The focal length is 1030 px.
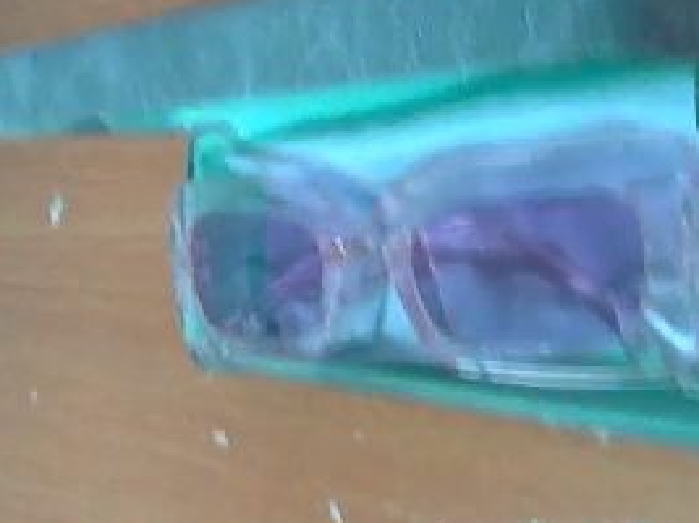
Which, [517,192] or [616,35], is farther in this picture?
[517,192]

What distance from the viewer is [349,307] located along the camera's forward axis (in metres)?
0.237

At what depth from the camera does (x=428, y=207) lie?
214 mm

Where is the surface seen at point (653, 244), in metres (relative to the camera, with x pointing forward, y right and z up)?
(0.182, 0.053, 0.003)

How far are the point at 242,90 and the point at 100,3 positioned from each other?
0.183 meters

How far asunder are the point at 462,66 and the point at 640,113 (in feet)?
0.174

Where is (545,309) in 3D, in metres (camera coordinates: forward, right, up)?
(0.198, 0.038, -0.010)

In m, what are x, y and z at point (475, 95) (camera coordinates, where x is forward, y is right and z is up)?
(0.204, 0.024, 0.032)

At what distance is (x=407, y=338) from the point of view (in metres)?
0.236

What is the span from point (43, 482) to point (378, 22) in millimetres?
276

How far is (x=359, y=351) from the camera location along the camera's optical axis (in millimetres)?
245

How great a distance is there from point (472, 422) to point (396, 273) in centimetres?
4.7

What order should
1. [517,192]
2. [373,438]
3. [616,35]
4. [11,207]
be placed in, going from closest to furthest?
1. [616,35]
2. [517,192]
3. [373,438]
4. [11,207]

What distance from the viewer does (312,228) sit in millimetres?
237

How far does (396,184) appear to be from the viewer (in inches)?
8.62

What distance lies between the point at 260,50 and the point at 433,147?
5.4 centimetres

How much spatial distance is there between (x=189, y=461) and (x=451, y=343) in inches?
5.20

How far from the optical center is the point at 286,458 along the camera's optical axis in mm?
286

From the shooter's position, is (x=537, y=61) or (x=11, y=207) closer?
(x=537, y=61)

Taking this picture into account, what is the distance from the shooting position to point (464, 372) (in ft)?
0.708

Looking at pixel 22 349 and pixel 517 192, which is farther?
pixel 22 349

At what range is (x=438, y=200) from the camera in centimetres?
21.2

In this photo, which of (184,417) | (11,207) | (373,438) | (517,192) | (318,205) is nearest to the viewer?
(517,192)
